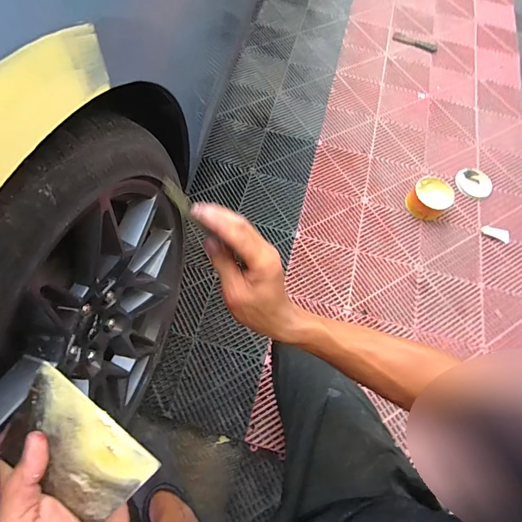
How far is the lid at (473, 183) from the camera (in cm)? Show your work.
Endpoints: (455, 183), (492, 183)
Actual size ≈ 12.8 cm
Apparent size = 492 - 455 = 37 px
Focal length ≈ 320 px
Distance from the camera = focal length × actual size / apparent size = 320 × 12.8 / 37 = 110.7 cm
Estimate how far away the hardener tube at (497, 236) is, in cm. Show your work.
Endpoints: (481, 227), (510, 239)
Actual size ≈ 9.8 cm
Apparent size = √((510 - 481)² + (239 - 227)²) = 31 px
Distance from the camera = focal length × actual size / apparent size = 320 × 9.8 / 31 = 101.2 cm
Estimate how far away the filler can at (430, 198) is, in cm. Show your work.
Endpoints: (445, 181), (417, 218)
Actual size ≈ 15.1 cm
Apparent size = √((445 - 417)² + (218 - 181)²) = 46 px
Distance from the camera = focal length × actual size / apparent size = 320 × 15.1 / 46 = 105.0 cm
